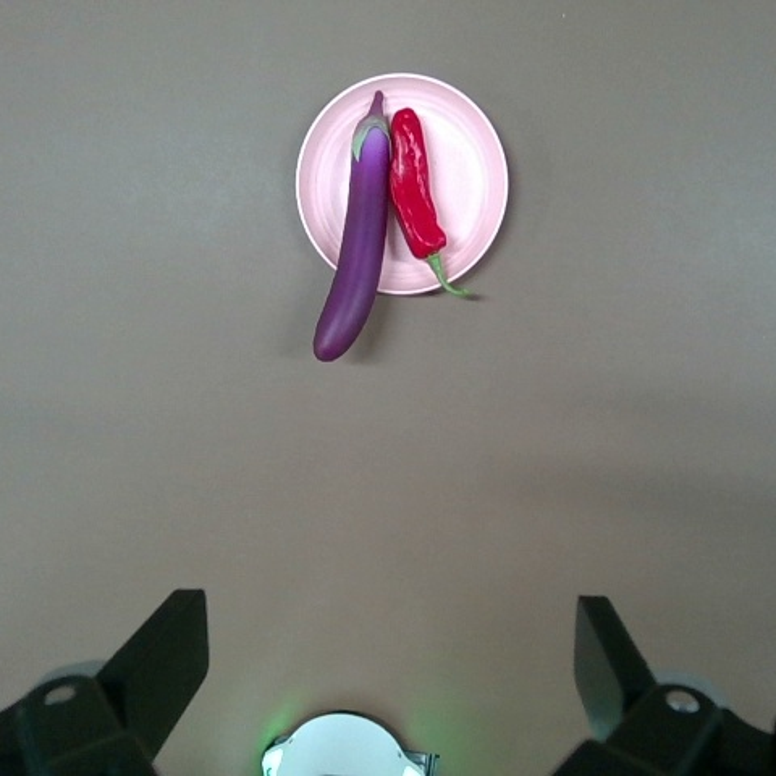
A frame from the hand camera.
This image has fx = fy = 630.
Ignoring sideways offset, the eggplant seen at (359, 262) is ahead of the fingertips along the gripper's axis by 40.7 centimetres.
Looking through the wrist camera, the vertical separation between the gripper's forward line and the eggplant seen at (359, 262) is 14.5 centimetres up.
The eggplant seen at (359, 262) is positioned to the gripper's left.
